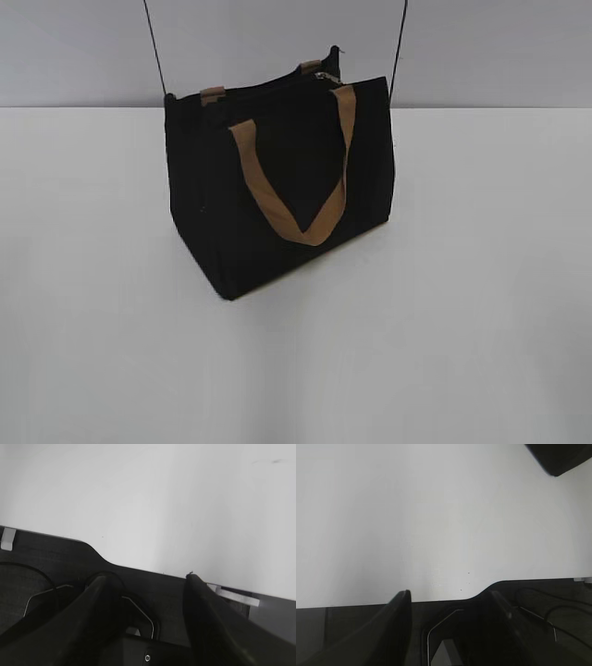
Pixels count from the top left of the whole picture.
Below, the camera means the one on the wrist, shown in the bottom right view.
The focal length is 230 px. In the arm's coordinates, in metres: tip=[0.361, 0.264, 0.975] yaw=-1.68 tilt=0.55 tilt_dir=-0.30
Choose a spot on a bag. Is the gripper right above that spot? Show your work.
Bag: at (560, 457)
Going straight down, the gripper lands at: (429, 594)
Error right in the picture ≈ 0.185 m
Error up in the picture ≈ 0.197 m
Picture right, in the arm's axes = (cos(yaw), sin(yaw)) = (cos(-1.68), sin(-1.68)) = (-0.109, -0.994)
Picture up, in the arm's axes = (-sin(yaw), cos(yaw)) = (0.994, -0.109)
Move = error right × picture right + error up × picture up = 0.185 × (-0.109, -0.994) + 0.197 × (0.994, -0.109) = (0.176, -0.205) m
Goal = tip + move = (0.361, 0.264) + (0.176, -0.205) = (0.537, 0.059) m
Length of the move = √(0.176² + (-0.205)²) = 0.270 m
Lined up (within 0.02 m)? 0.270 ≥ 0.02, so no
